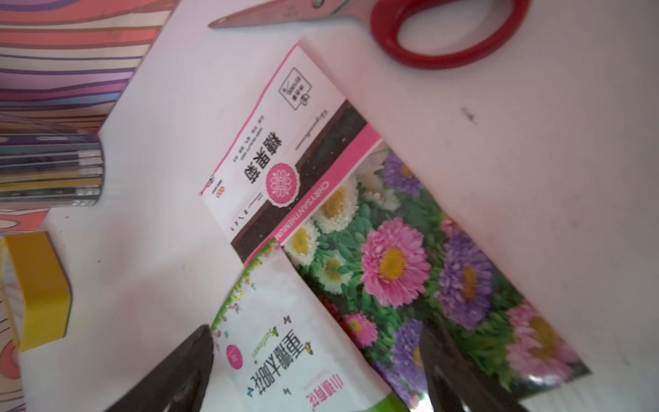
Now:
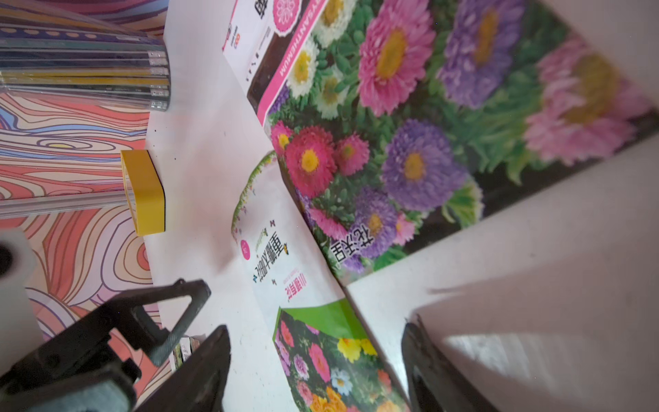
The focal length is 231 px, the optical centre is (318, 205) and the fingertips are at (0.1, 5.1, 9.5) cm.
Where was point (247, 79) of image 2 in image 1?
[232, 228]
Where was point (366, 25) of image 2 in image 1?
[366, 232]
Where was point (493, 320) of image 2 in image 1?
out of view
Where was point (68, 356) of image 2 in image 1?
out of view
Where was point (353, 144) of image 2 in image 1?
[360, 322]
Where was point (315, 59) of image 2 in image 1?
[316, 239]
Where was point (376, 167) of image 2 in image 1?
[386, 348]
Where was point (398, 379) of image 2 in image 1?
out of view
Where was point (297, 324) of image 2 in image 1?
out of view
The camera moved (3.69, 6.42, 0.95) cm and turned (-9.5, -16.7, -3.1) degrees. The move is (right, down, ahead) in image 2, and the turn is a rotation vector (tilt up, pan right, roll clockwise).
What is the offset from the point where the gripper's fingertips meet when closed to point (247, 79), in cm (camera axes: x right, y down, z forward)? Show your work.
Same point in image 1: (232, 228)
Lens distortion: small, but non-square pixels can throw off triangulation
Estimated depth ≈ 16.2 cm
Right of the camera ≈ -5.0 cm
Down from the camera ≈ -8.3 cm
Offset = (right, down, depth) - fingertips = (-5.0, -8.3, 16.2) - (0.1, 5.1, 9.5) = (-5.1, -13.4, 6.7) cm
Would closing now pinch that exact spot? no
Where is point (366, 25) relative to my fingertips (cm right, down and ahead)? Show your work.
Same point in image 1: (366, 232)
Lens distortion: small, but non-square pixels can throw off triangulation
Estimated depth ≈ 9.2 cm
Right of the camera ≈ 1.9 cm
Down from the camera ≈ -6.7 cm
Offset = (right, down, depth) - fingertips = (1.9, -6.7, 9.2) - (0.1, 5.1, 9.5) = (1.8, -11.8, -0.3) cm
Would closing now pinch that exact spot? no
